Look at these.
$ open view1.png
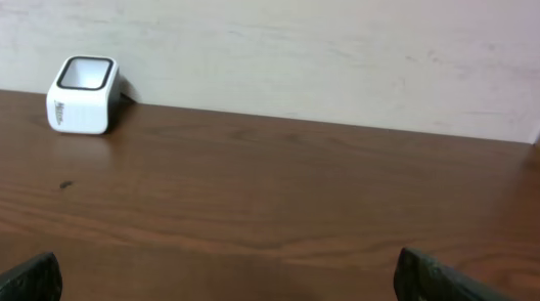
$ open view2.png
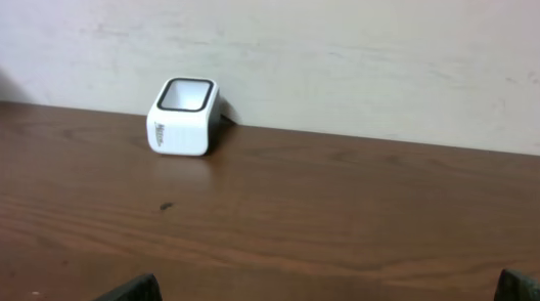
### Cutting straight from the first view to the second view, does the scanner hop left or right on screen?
Right

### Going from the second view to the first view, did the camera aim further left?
No

